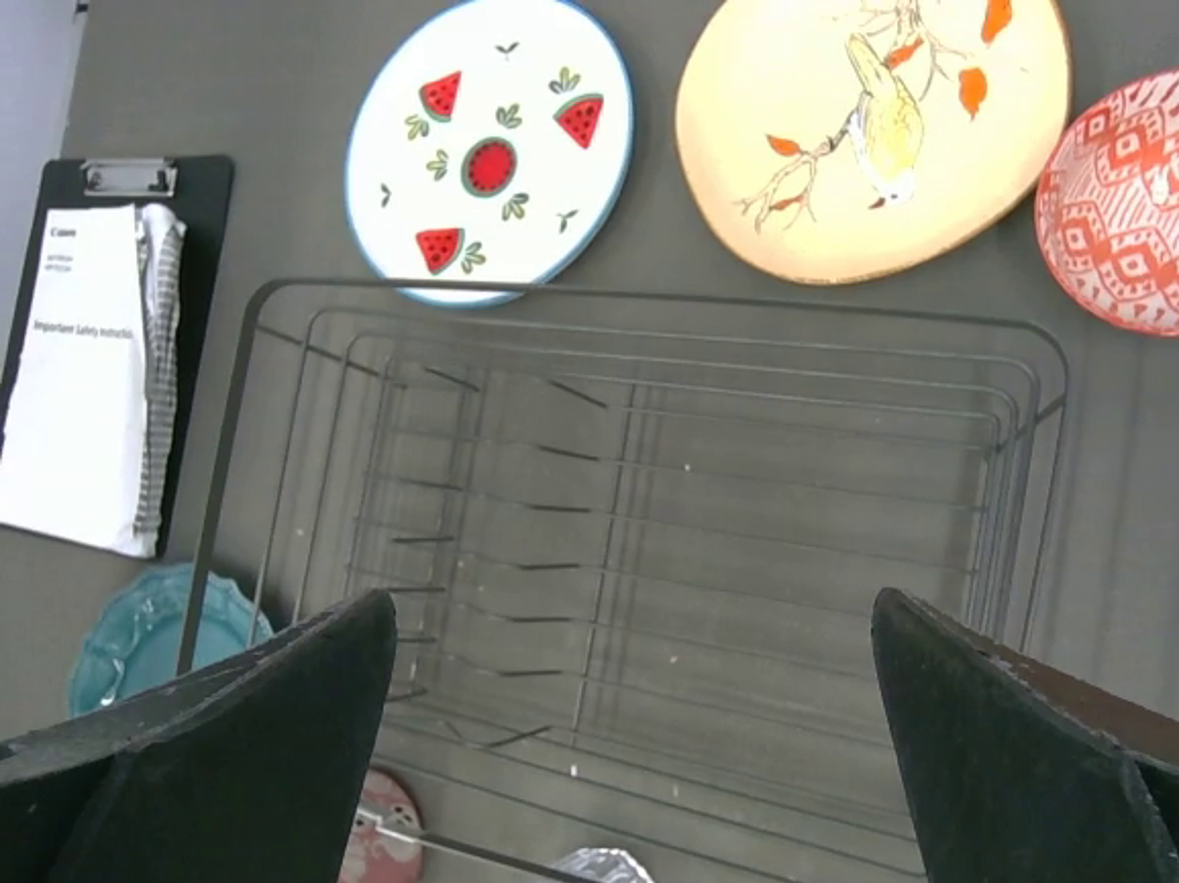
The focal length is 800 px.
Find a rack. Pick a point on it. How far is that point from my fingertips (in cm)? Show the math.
Where the fingertips would meet: pixel (632, 604), depth ≈ 14.9 cm
Rack: pixel (633, 508), depth ≈ 46.4 cm
Forward = object depth - fingertip depth = 46.4 - 14.9 = 31.5 cm
Right of the fingertips ≈ -0.7 cm
Down from the fingertips ≈ -1.3 cm
Total distance = √(forward² + right² + down²) = √(31.5² + (-0.7)² + (-1.3)²) = 31.5 cm
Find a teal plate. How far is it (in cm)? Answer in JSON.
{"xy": [133, 643], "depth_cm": 56.5}
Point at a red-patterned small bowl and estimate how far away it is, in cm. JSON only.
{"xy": [1171, 188], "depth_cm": 37.6}
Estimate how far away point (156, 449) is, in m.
0.575
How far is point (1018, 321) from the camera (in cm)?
40.3
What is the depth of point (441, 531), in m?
0.505
